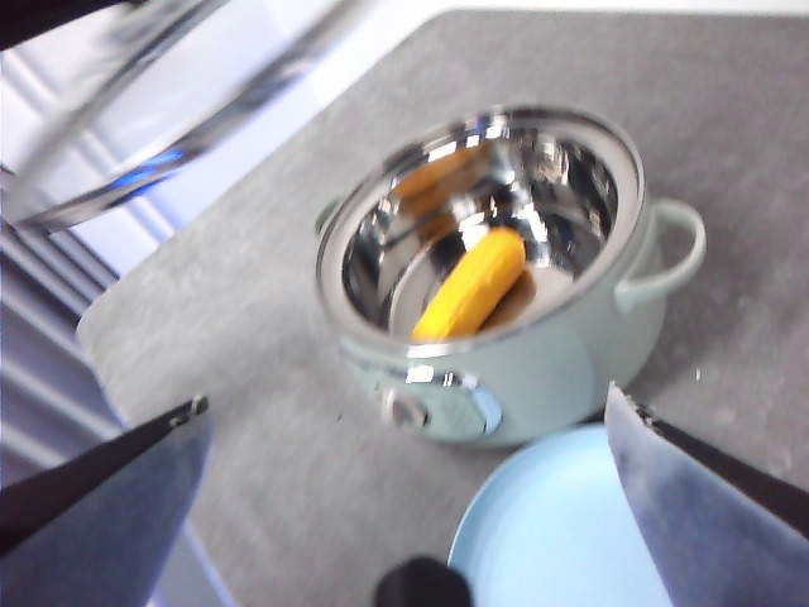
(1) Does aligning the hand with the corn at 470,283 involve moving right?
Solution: Yes
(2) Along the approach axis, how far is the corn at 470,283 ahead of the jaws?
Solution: 28.8 centimetres in the pointing direction.
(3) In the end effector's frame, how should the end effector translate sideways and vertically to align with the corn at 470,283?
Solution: It's 4.3 centimetres to the right and 7.0 centimetres down.
